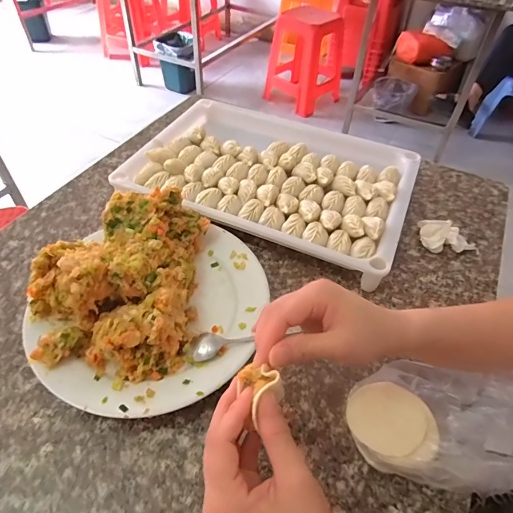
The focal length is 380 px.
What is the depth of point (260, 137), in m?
0.538
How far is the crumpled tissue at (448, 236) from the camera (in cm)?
50.2
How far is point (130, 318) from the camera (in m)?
0.353
